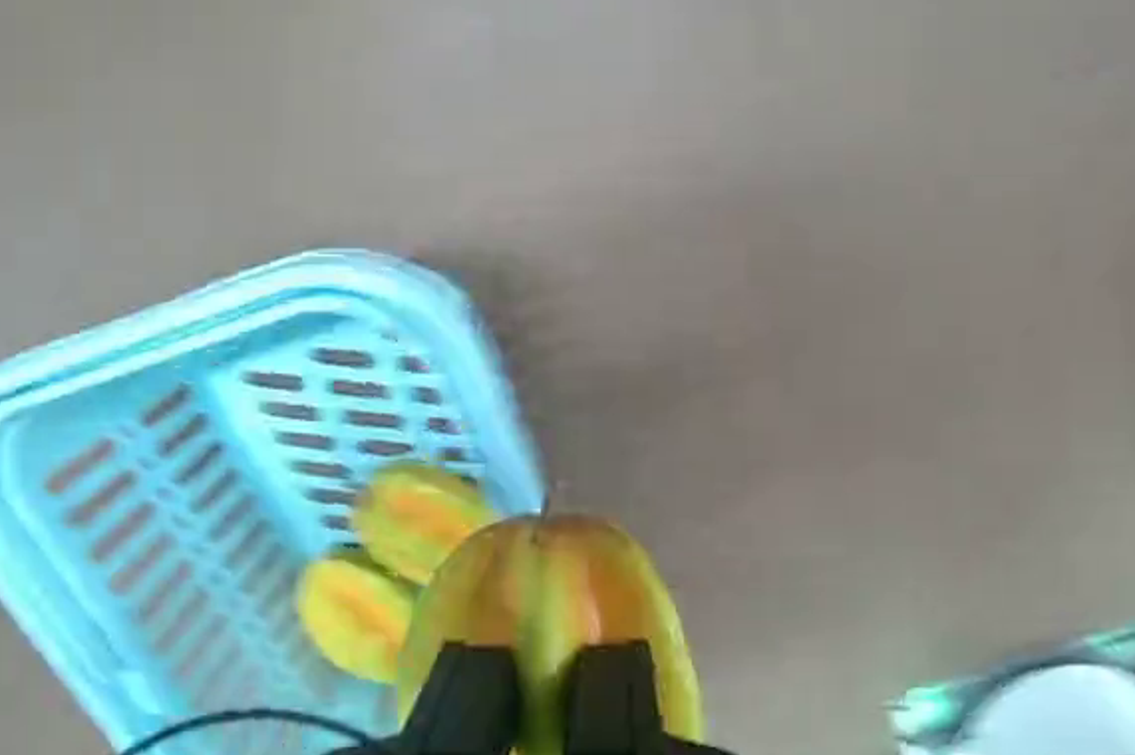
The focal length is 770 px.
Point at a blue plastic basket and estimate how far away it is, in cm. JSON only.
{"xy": [158, 463], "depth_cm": 41.6}
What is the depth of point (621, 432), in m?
0.502
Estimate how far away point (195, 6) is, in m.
0.398
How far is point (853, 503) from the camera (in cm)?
52.9
